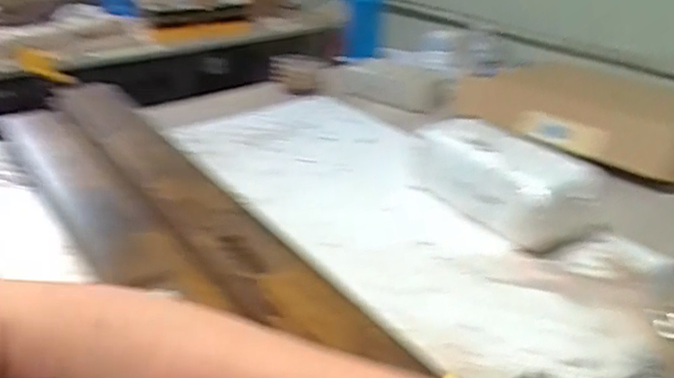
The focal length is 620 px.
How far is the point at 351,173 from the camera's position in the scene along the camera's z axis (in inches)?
41.37

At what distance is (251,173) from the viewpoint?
1045 millimetres

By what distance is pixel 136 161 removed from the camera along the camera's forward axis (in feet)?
2.94

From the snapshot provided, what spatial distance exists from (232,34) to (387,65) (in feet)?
2.79

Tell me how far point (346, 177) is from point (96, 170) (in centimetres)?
38.8

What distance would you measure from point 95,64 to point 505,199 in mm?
1507

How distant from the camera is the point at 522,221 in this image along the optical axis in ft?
2.54

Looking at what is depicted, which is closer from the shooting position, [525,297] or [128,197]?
[525,297]

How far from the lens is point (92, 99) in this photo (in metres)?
1.16

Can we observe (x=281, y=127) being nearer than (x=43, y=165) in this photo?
No

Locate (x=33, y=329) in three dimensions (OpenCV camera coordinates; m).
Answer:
(-0.115, 0.053, 0.239)

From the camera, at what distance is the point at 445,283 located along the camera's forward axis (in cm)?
74.5

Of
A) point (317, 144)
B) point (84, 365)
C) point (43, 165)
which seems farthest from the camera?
point (317, 144)

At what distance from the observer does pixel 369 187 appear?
3.263ft

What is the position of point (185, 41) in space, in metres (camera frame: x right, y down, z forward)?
(-0.479, -0.468, 1.966)

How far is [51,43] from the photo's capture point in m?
1.87

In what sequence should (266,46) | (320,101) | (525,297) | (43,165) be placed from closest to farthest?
(525,297), (43,165), (320,101), (266,46)

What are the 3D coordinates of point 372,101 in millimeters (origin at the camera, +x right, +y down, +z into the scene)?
(79, -195, 1385)

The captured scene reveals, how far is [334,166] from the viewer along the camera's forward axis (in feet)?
3.52

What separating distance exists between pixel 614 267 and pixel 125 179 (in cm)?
66.5

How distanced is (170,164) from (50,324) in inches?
25.79

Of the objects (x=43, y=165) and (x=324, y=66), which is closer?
(x=43, y=165)

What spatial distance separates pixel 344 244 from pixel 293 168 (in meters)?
0.27
